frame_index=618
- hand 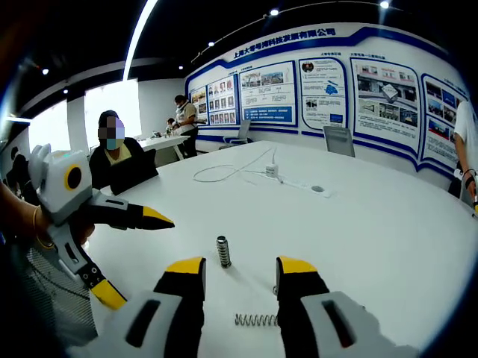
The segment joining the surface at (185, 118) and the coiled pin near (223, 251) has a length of 254 centimeters.
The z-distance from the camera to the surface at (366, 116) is 132 centimeters.
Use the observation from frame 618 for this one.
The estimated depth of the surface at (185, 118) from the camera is 227 centimeters.
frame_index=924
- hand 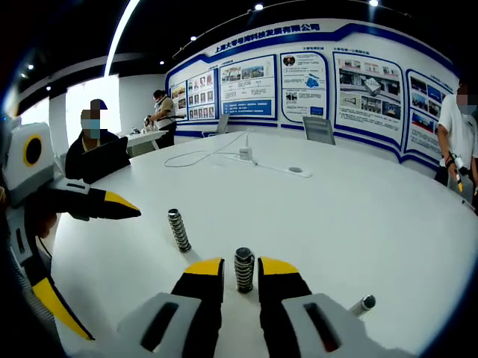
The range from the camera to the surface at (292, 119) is 199 centimeters.
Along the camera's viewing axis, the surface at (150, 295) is 11 centimeters out.
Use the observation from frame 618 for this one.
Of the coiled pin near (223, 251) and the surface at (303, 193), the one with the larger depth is the surface at (303, 193).
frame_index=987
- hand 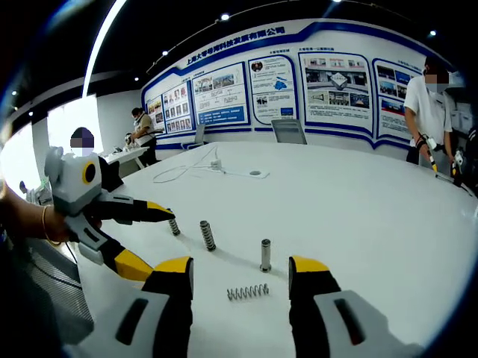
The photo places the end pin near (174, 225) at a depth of 28 centimeters.
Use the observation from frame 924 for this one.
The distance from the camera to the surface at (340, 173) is 40 centimeters.
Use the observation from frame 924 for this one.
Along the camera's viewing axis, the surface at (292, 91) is 180 centimeters out.
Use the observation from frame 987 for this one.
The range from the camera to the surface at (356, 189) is 37 centimeters.
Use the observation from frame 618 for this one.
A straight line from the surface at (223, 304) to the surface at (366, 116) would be 215 centimeters long.
